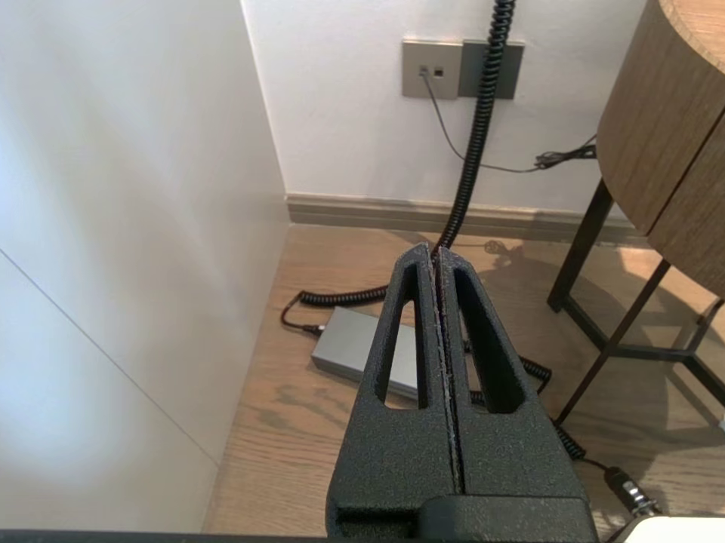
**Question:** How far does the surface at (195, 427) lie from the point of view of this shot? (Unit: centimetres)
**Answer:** The surface at (195, 427) lies at roughly 64.9 cm from the camera.

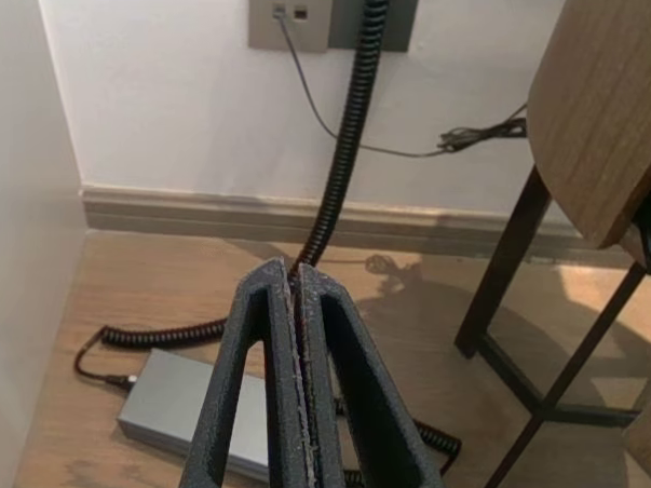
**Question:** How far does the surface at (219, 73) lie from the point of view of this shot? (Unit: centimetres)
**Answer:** The surface at (219, 73) lies at roughly 80.4 cm from the camera.

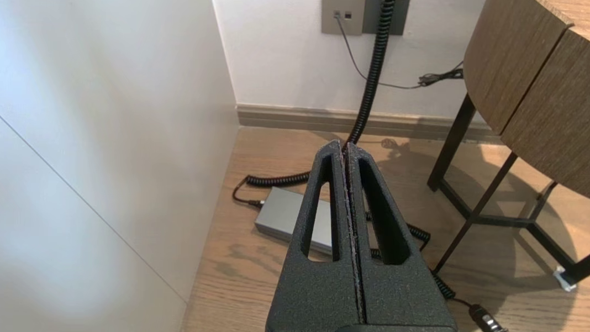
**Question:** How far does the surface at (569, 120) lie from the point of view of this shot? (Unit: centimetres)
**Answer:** The surface at (569, 120) lies at roughly 33.1 cm from the camera.

